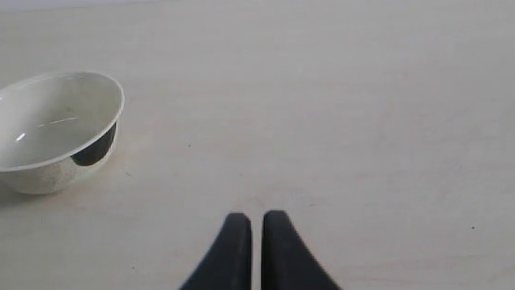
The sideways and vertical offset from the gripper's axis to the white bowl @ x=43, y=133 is 18.5 centimeters to the left and 8.1 centimeters down.
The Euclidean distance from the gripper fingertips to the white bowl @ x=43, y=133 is 34.8 centimeters.
